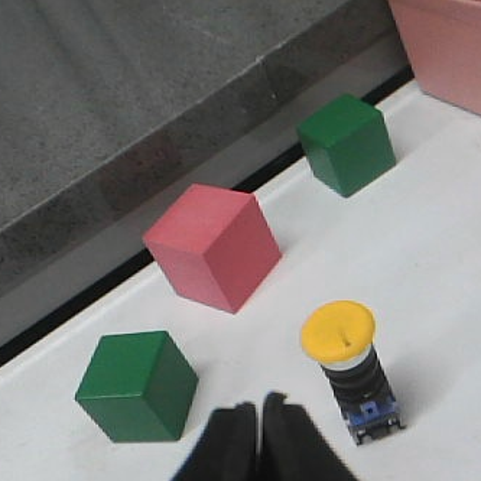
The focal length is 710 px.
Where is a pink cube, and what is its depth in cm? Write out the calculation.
Position in the image: (213, 244)
Edges: (173, 205), (258, 283)
Apparent span = √((258 - 173)² + (283 - 205)²) = 115 px
Actual span ≈ 8.1 cm
Distance from the camera = focal length × actual span / apparent span = 710 × 8.1 / 115 = 50.0 cm
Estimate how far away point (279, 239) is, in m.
0.53
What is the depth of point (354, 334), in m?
0.33
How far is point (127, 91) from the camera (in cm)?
57.2
